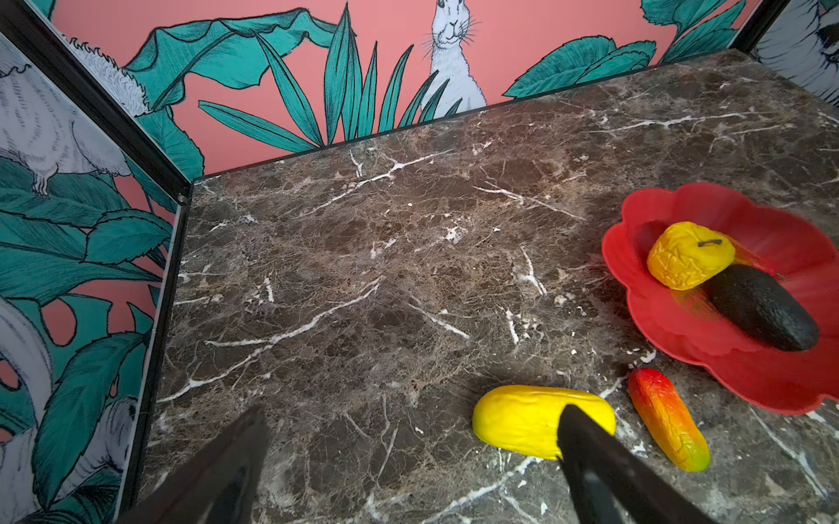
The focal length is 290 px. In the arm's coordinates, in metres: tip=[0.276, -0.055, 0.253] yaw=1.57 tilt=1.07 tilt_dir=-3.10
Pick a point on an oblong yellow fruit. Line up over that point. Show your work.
Oblong yellow fruit: at (517, 413)
Going straight down, the gripper lands at: (430, 456)
Gap right in the image ≈ 0.081 m
Gap up in the image ≈ 0.028 m
Image right, in the arm's axes = (cos(yaw), sin(yaw)) = (cos(1.57), sin(1.57)) = (0.001, 1.000)
Image up, in the arm's axes = (-sin(yaw), cos(yaw)) = (-1.000, 0.001)
Move = gap right × image right + gap up × image up = 0.081 × (0.001, 1.000) + 0.028 × (-1.000, 0.001) = (-0.028, 0.081) m
Goal = tip + move = (0.276, -0.055) + (-0.028, 0.081) = (0.248, 0.026) m
Length of the move = √((-0.028)² + 0.081²) = 0.086 m
Lined up before moving (within 0.02 m)? 0.086 ≥ 0.02, so no
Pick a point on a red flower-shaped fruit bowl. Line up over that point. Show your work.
Red flower-shaped fruit bowl: at (735, 359)
Going straight down, the gripper lands at: (430, 456)
Gap right in the image ≈ 0.316 m
Gap up in the image ≈ 0.074 m
Image right, in the arm's axes = (cos(yaw), sin(yaw)) = (cos(1.57), sin(1.57)) = (0.001, 1.000)
Image up, in the arm's axes = (-sin(yaw), cos(yaw)) = (-1.000, 0.001)
Move = gap right × image right + gap up × image up = 0.316 × (0.001, 1.000) + 0.074 × (-1.000, 0.001) = (-0.074, 0.316) m
Goal = tip + move = (0.276, -0.055) + (-0.074, 0.316) = (0.202, 0.261) m
Length of the move = √((-0.074)² + 0.316²) = 0.325 m
Lined up before moving (within 0.02 m)? 0.325 ≥ 0.02, so no
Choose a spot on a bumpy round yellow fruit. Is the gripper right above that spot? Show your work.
Bumpy round yellow fruit: at (691, 252)
Going straight down, the gripper lands at: (430, 456)
Gap right in the image ≈ 0.289 m
Gap up in the image ≈ 0.166 m
Image right, in the arm's axes = (cos(yaw), sin(yaw)) = (cos(1.57), sin(1.57)) = (0.001, 1.000)
Image up, in the arm's axes = (-sin(yaw), cos(yaw)) = (-1.000, 0.001)
Move = gap right × image right + gap up × image up = 0.289 × (0.001, 1.000) + 0.166 × (-1.000, 0.001) = (-0.166, 0.289) m
Goal = tip + move = (0.276, -0.055) + (-0.166, 0.289) = (0.110, 0.234) m
Length of the move = √((-0.166)² + 0.289²) = 0.333 m
Lined up (within 0.02 m)? 0.333 ≥ 0.02, so no
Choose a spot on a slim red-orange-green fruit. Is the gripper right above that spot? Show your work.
Slim red-orange-green fruit: at (662, 410)
Going straight down, the gripper lands at: (430, 456)
Gap right in the image ≈ 0.214 m
Gap up in the image ≈ 0.029 m
Image right, in the arm's axes = (cos(yaw), sin(yaw)) = (cos(1.57), sin(1.57)) = (0.001, 1.000)
Image up, in the arm's axes = (-sin(yaw), cos(yaw)) = (-1.000, 0.001)
Move = gap right × image right + gap up × image up = 0.214 × (0.001, 1.000) + 0.029 × (-1.000, 0.001) = (-0.029, 0.214) m
Goal = tip + move = (0.276, -0.055) + (-0.029, 0.214) = (0.247, 0.159) m
Length of the move = √((-0.029)² + 0.214²) = 0.216 m
Lined up (within 0.02 m)? 0.216 ≥ 0.02, so no
